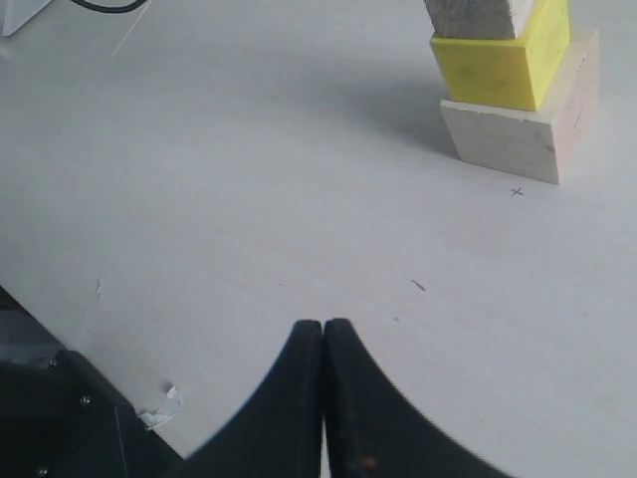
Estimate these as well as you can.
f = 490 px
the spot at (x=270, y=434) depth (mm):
71
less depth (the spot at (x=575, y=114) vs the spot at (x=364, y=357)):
spot at (x=364, y=357)
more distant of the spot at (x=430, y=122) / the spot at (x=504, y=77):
spot at (x=430, y=122)
